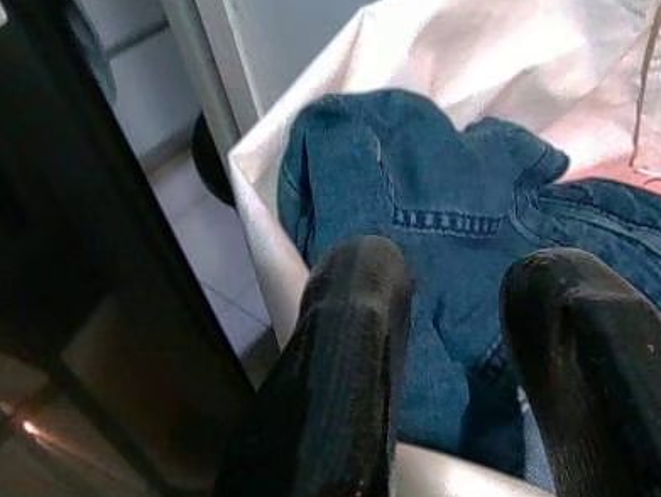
Question: Check which of point column 634, row 100 and the blue jeans at column 438, row 218 is farther from the camera.
[1] point column 634, row 100
[2] the blue jeans at column 438, row 218
Answer: 1

Question: Of point column 641, row 7 and point column 533, row 257, which one is farther from the camera?
[1] point column 641, row 7
[2] point column 533, row 257
Answer: 1

Question: Assess if point column 577, row 2 is at a larger distance from the camera than point column 308, row 151.
[1] Yes
[2] No
Answer: 1

Question: whats closer to the camera point column 367, row 384 or point column 384, row 31
[1] point column 384, row 31
[2] point column 367, row 384
Answer: 2

Question: The blue jeans at column 438, row 218 to point column 577, row 2, how far?
[1] 16.8 cm
[2] 8.5 cm
Answer: 1

